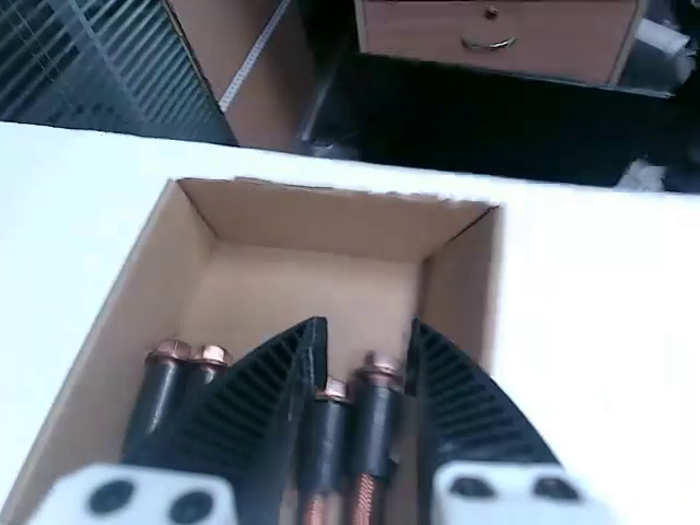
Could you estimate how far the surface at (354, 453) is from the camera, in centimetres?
around 19.0 cm
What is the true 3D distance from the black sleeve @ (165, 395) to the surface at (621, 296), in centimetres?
around 21.0 cm
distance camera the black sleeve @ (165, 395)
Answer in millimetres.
around 212 mm
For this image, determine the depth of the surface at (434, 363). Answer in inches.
around 4.4 in
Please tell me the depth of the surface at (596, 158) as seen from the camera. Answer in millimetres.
around 964 mm
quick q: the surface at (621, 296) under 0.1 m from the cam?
no
